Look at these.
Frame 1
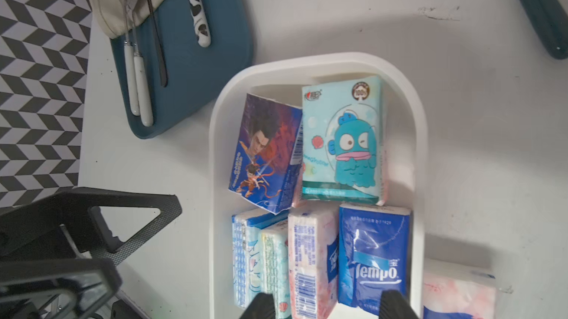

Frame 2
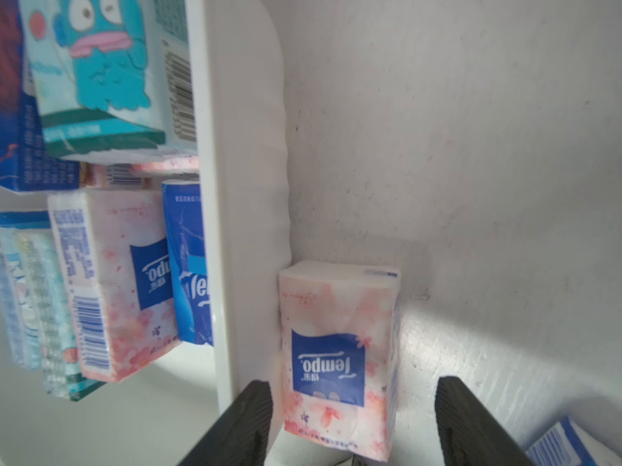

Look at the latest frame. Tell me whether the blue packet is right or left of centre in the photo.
left
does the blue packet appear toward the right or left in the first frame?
right
